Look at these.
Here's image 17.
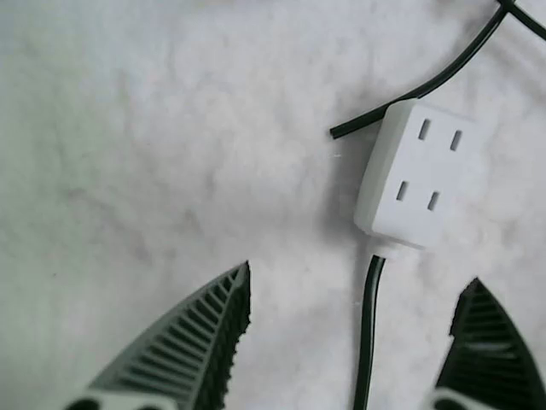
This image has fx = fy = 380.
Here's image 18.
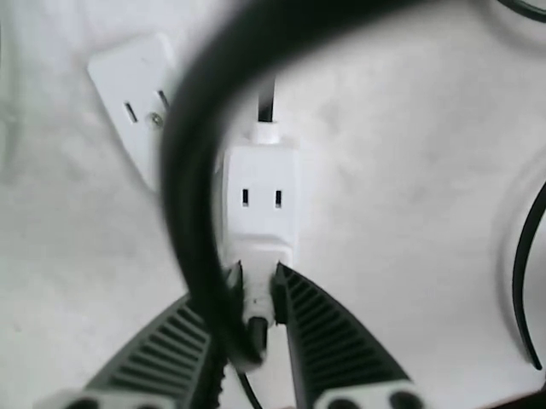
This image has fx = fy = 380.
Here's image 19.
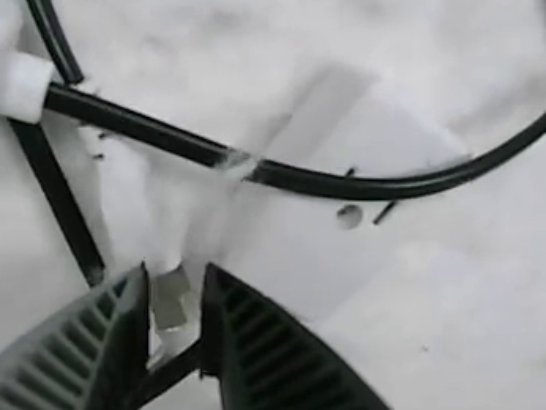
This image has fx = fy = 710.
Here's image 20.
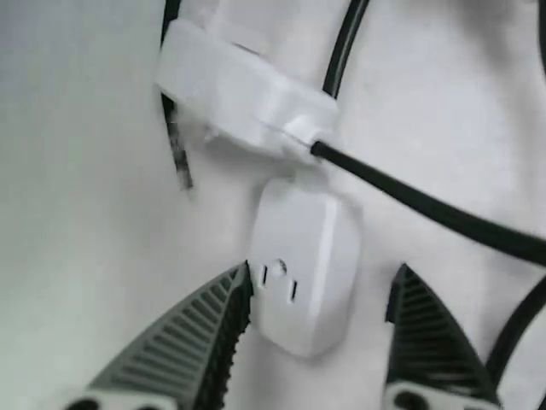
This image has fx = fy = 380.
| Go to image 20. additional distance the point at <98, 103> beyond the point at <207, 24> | 24 mm |
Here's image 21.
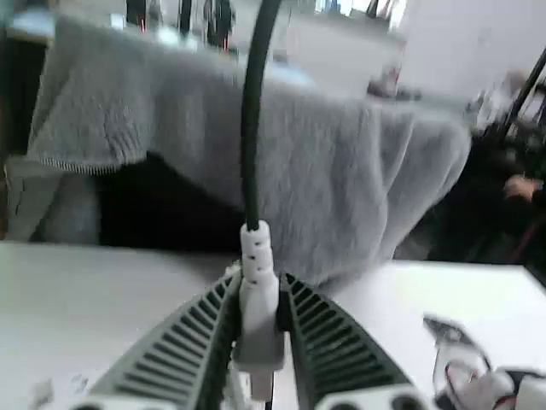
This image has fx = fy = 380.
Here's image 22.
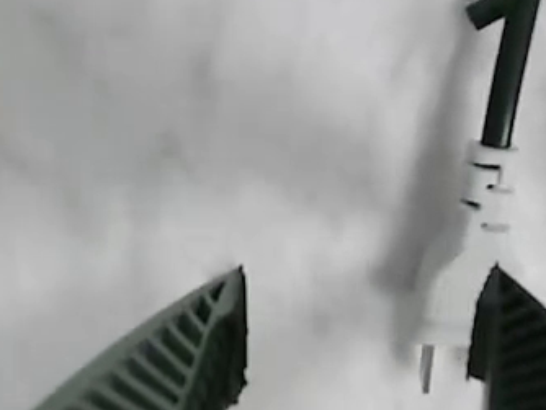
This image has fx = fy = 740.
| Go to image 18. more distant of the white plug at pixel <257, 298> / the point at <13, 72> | The point at <13, 72> |
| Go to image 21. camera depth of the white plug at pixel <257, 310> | 115 mm |
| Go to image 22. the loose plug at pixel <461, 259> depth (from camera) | 149 mm |
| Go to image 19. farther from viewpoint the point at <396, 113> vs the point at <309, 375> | The point at <396, 113> |
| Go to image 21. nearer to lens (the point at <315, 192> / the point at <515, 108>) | The point at <315, 192> |
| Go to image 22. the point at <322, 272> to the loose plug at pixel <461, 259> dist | 31 mm |
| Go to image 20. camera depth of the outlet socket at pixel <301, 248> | 131 mm |
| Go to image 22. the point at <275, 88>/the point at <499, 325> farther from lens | The point at <275, 88> |
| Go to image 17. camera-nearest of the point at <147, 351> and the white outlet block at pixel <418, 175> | The point at <147, 351> |
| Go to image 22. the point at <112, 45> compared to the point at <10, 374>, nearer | The point at <112, 45> |
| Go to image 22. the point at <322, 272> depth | 163 mm |
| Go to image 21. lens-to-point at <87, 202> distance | 506 mm |
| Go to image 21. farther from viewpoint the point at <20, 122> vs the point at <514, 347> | The point at <20, 122> |
